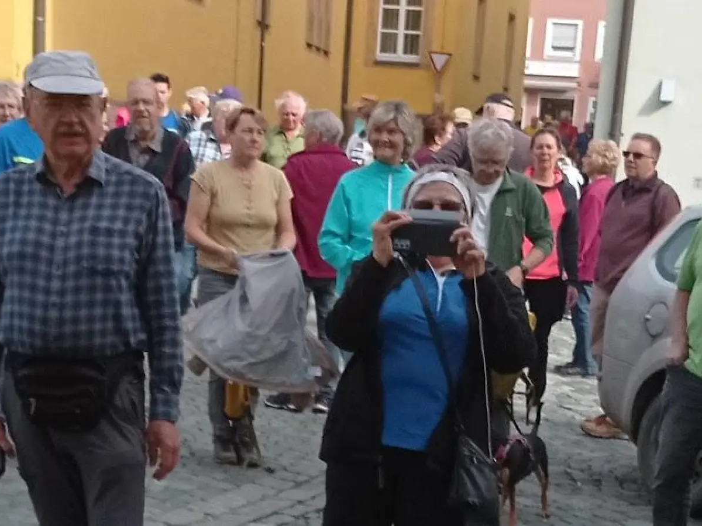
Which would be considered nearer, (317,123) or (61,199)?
(61,199)

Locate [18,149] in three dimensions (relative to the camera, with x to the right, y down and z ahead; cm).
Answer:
(-178, -61, 694)

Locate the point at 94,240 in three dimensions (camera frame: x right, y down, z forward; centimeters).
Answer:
(-68, -6, 347)

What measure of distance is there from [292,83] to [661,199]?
799 inches

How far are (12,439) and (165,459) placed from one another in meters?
0.43

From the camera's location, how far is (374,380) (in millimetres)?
4048

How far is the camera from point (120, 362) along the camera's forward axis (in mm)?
3564

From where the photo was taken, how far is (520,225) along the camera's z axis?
6.35 m

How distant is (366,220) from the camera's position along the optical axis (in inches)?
264

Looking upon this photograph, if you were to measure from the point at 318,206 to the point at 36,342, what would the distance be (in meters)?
4.85

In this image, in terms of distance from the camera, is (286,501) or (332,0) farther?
(332,0)

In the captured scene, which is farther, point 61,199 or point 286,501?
point 286,501

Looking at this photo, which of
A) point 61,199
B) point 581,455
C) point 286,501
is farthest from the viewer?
point 581,455

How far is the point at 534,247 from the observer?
645 centimetres

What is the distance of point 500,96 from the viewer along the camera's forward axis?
1066 cm

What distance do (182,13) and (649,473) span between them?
52.0 feet

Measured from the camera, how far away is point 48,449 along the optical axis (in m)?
3.57

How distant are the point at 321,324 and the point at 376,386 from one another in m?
4.28

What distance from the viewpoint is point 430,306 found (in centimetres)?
399

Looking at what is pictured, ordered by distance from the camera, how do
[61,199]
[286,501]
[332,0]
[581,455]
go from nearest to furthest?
[61,199], [286,501], [581,455], [332,0]

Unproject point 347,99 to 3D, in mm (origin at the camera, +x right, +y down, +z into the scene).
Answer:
(-100, -4304, 34157)

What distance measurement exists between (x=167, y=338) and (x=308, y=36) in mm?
26618

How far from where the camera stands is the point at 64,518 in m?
3.63
